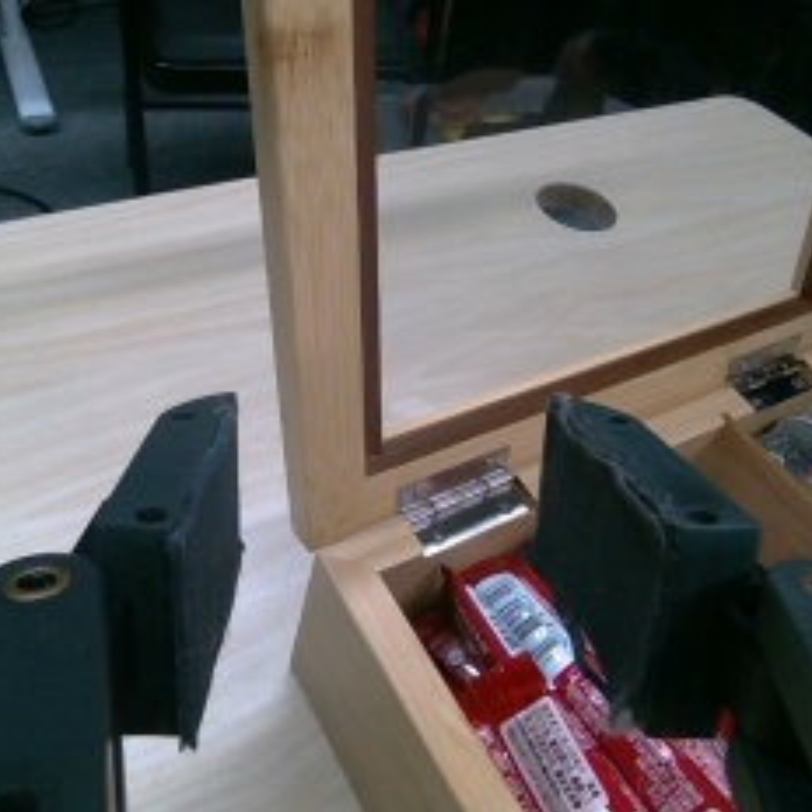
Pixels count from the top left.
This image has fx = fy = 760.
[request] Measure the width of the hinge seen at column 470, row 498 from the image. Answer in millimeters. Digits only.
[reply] 19
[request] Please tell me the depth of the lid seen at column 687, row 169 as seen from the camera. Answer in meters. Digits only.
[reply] 0.220
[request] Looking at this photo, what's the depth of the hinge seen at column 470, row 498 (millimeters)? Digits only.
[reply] 216
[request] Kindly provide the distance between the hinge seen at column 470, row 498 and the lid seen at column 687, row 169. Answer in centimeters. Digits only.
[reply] 11.5
